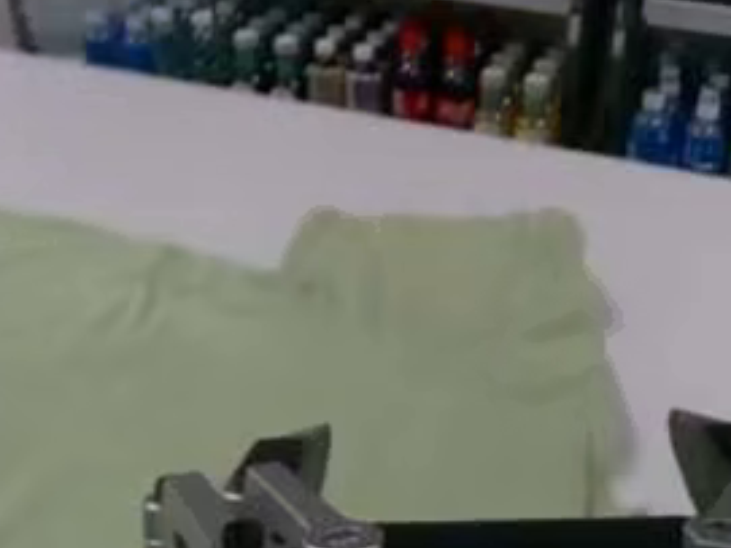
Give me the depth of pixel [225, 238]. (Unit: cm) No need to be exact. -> 55 cm
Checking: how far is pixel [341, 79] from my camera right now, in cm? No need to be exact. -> 149 cm
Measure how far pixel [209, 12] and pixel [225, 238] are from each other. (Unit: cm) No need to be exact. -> 112 cm
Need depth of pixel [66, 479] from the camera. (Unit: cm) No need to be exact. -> 40 cm
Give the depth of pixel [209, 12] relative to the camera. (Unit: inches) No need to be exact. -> 62 in
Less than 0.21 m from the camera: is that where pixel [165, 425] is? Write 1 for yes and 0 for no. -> 0
